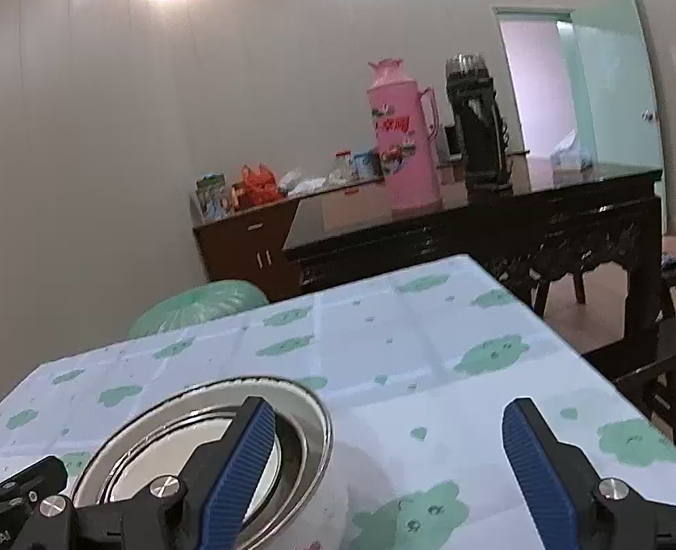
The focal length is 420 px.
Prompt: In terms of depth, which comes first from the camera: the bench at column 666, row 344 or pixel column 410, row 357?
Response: Pixel column 410, row 357 is the nearer one.

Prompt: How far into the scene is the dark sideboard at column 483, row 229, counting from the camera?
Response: Close to 2.7 ft.

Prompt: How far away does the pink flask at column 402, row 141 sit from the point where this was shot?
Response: Close to 2.9 ft.

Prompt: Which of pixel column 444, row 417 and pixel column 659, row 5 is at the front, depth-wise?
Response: I'd say pixel column 444, row 417.

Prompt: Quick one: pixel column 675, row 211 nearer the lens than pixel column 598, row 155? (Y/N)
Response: Y

